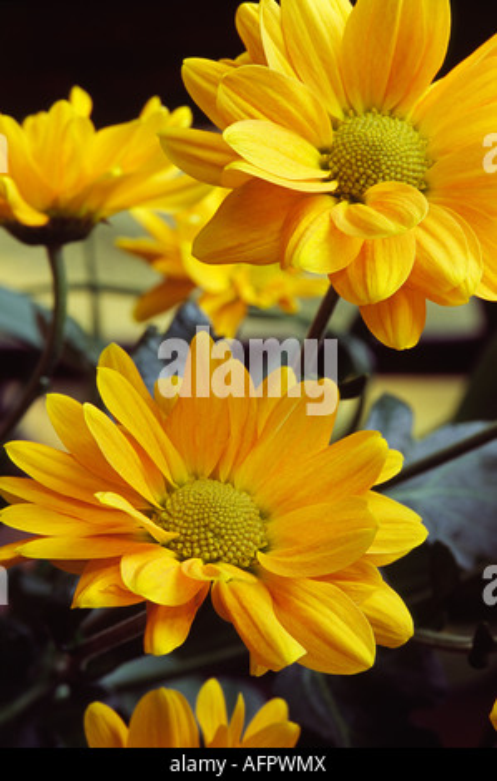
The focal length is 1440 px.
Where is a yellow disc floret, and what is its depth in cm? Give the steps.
Position in the image: (213, 522)
Endpoints: (163, 504), (265, 542)
Span in pixels = sqrt((265 - 163)**2 + (542 - 504)**2) = 109 px
Real span ~ 1.9 cm
Distance from the camera = focal length * real span / span in pixels = 1440 * 1.9 / 109 = 25.1 cm
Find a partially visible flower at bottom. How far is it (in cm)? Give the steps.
Position in the image: (188, 725)
Endpoints: (85, 723), (298, 725)
Span in pixels = sqrt((298 - 85)**2 + (725 - 723)**2) = 213 px
Real span ~ 3.6 cm
Distance from the camera = focal length * real span / span in pixels = 1440 * 3.6 / 213 = 24.3 cm
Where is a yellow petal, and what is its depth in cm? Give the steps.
Position in the image: (329, 472)
Endpoints: (265, 502), (388, 447)
Span in pixels = sqrt((388 - 265)**2 + (502 - 447)**2) = 135 px
Real span ~ 2.2 cm
Distance from the camera = focal length * real span / span in pixels = 1440 * 2.2 / 135 = 23.5 cm
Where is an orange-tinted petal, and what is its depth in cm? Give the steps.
Position in the image: (246, 226)
Endpoints: (200, 260), (291, 191)
Span in pixels = sqrt((291 - 200)**2 + (260 - 191)**2) = 114 px
Real span ~ 1.9 cm
Distance from the camera = focal length * real span / span in pixels = 1440 * 1.9 / 114 = 24.0 cm
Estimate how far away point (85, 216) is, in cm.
29.4
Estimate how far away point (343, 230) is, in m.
0.231
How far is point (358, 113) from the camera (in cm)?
25.9
